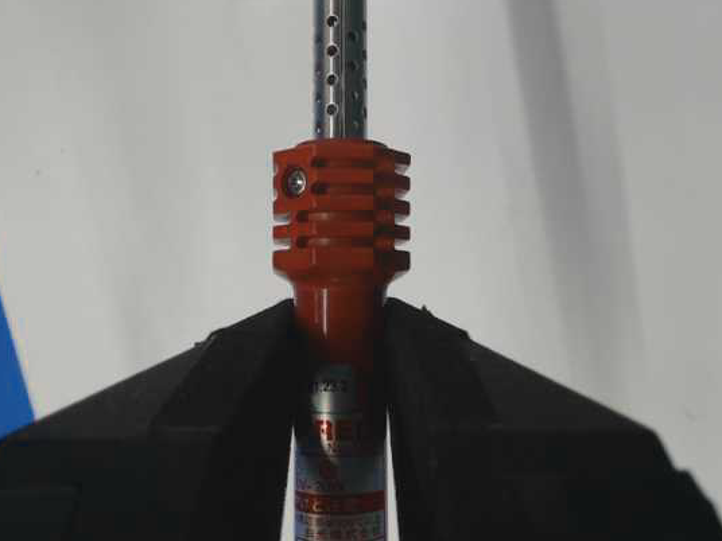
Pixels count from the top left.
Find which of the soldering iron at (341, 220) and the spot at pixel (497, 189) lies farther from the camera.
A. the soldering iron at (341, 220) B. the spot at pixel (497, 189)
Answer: B
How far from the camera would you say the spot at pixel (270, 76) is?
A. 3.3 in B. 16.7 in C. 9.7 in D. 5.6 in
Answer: C
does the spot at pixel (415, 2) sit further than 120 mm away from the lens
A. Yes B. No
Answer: A
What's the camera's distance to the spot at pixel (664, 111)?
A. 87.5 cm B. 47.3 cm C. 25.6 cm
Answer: C
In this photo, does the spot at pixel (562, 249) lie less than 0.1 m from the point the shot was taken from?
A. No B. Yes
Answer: A
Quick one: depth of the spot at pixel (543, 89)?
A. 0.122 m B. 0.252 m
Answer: B
